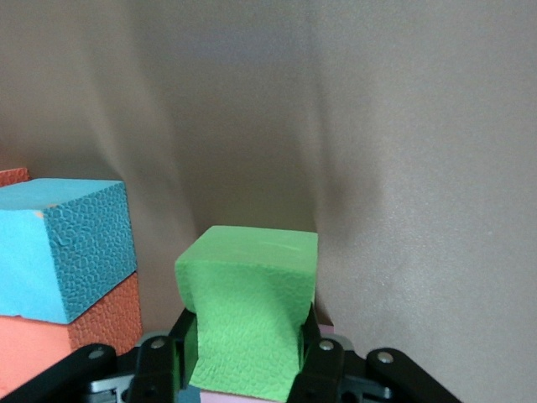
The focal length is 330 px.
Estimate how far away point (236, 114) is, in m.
0.17
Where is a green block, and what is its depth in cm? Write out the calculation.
Pixel: (247, 279)
Opposite edges: (187, 308), (305, 317)
Apparent size = sqrt((305 - 187)**2 + (317 - 308)**2) = 118 px
Real size ~ 5.0 cm
Depth = focal length * real size / apparent size = 330 * 5.0 / 118 = 14.0 cm
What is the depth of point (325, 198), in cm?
17.3
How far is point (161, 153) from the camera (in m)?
0.18
